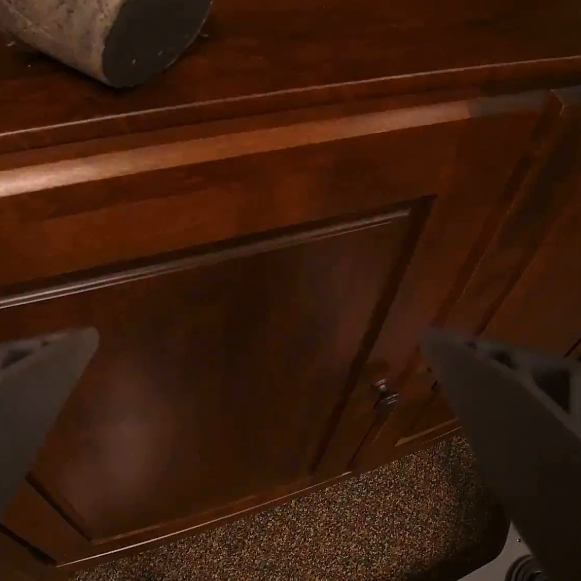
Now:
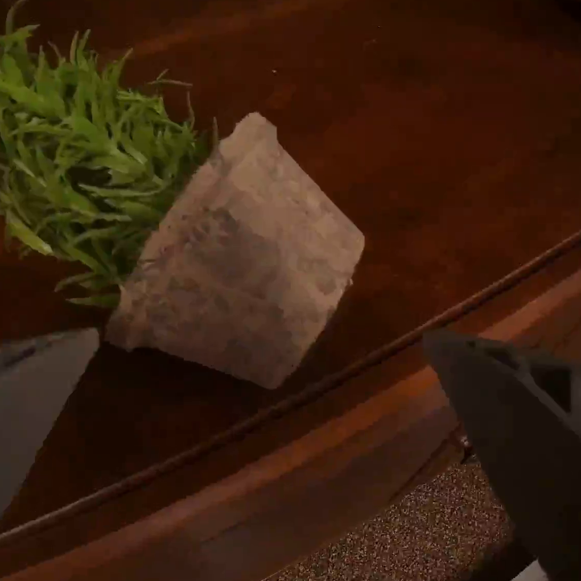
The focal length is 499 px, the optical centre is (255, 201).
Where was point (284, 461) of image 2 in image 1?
[109, 167]
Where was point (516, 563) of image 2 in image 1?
[442, 579]
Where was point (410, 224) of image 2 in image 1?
[299, 40]
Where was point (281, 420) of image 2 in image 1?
[119, 137]
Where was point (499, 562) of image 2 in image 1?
[425, 580]
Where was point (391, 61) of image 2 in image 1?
out of view
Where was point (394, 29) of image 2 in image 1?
out of view
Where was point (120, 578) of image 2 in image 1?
out of view
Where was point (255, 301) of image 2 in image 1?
out of view
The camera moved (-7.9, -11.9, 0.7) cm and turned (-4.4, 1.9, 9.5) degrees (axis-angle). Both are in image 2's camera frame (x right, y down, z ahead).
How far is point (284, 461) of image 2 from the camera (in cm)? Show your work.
Same point in image 1: (109, 167)
Lens distortion: too large to triangulate
Estimated depth ≈ 18.8 cm
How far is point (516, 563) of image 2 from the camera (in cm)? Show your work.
Same point in image 1: (442, 579)
Lens distortion: too large to triangulate
Estimated depth ≈ 72.9 cm
